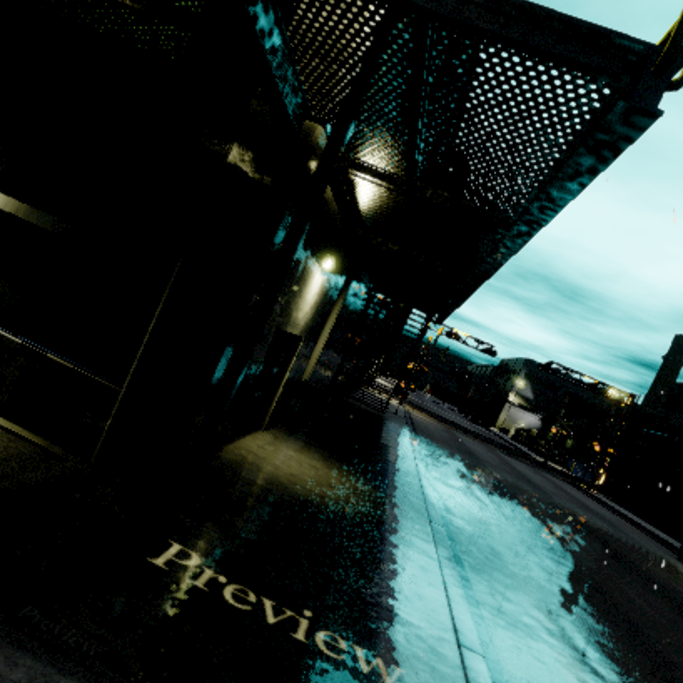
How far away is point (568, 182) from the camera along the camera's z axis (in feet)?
15.2

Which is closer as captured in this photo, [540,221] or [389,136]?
[540,221]

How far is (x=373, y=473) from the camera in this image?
13.3 meters

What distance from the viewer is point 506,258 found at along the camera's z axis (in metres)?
7.58

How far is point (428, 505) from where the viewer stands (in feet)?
40.7

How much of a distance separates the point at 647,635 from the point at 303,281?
997 centimetres

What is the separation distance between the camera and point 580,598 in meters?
11.4

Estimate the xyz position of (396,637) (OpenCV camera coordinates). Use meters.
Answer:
(0.59, 3.15, 5.65)

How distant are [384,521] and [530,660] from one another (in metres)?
3.16

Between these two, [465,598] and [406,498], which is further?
[406,498]

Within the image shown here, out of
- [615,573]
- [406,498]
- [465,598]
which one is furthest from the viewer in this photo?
[615,573]

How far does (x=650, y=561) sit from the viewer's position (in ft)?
70.0

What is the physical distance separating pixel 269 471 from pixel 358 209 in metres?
5.05

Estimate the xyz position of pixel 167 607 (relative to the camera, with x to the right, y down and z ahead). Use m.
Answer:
(-1.45, 2.23, 4.42)

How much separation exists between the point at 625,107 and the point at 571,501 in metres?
32.2

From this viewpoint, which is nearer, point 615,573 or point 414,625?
point 414,625

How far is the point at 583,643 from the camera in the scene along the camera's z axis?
8.80 metres

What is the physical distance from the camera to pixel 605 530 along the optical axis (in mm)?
25022

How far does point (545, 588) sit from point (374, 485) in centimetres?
403

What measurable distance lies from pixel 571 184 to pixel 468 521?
1120 centimetres

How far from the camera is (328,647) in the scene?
16.1 ft

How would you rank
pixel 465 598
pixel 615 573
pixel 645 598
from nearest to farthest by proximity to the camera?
pixel 465 598, pixel 645 598, pixel 615 573

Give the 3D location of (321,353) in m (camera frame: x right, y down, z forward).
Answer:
(-0.54, 0.34, 14.59)
